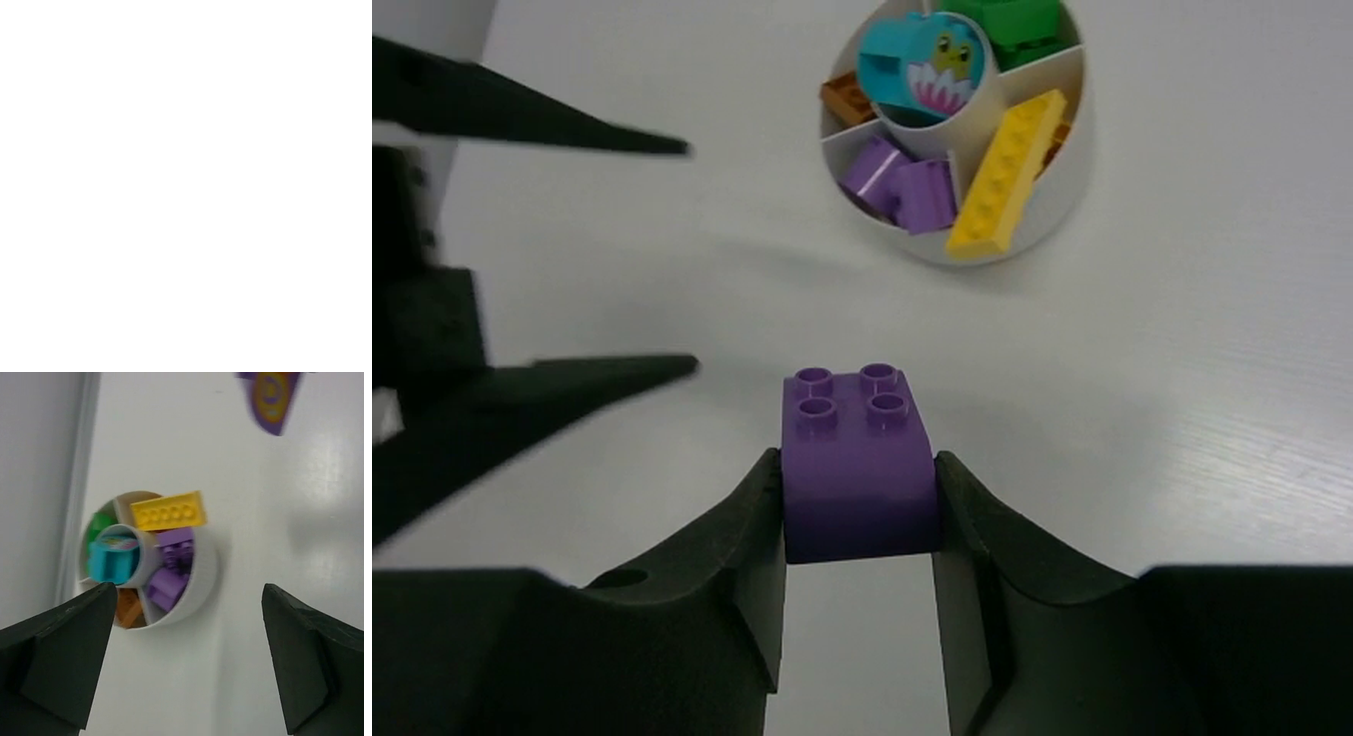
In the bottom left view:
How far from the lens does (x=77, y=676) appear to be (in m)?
0.107

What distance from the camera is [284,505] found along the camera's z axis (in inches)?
13.57

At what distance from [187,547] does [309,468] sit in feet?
0.620

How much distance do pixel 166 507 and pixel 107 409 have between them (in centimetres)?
29.0

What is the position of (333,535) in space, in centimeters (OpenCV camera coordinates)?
(16.7, -2.1, 31.7)

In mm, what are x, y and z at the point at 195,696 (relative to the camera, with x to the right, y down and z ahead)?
(17, 176, 361)

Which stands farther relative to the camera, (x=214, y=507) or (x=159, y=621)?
(x=214, y=507)

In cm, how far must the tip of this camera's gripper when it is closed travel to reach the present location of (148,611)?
15.9

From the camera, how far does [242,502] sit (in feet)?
1.207

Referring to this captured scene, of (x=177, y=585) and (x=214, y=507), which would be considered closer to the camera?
(x=177, y=585)

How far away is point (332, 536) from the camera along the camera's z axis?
317 millimetres

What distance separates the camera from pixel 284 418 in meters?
0.119

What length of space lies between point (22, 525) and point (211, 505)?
11.74 inches

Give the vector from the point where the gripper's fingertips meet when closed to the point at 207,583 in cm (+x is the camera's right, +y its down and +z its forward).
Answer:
(2.5, 1.3, 17.3)

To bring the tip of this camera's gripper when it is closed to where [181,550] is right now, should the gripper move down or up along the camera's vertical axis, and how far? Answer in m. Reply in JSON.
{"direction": "up", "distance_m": 0.021}

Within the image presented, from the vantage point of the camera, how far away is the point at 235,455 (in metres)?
0.380

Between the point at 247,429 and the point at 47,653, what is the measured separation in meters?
0.368

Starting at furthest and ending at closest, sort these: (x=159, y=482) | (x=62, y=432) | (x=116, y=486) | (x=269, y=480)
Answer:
1. (x=62, y=432)
2. (x=116, y=486)
3. (x=159, y=482)
4. (x=269, y=480)

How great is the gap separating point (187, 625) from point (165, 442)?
259 millimetres

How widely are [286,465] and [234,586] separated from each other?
0.521ft

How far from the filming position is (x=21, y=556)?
471 millimetres

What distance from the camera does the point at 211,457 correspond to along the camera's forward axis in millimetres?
394

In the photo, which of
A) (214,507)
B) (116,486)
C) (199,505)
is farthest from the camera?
(116,486)

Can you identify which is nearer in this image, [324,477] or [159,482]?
[324,477]

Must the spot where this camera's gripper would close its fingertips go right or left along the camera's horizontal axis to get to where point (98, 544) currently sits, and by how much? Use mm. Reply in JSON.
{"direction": "left", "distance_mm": 79}

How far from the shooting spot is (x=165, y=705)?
37.6 cm

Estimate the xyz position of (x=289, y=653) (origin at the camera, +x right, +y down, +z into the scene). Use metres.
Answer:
(0.038, 0.035, 0.102)
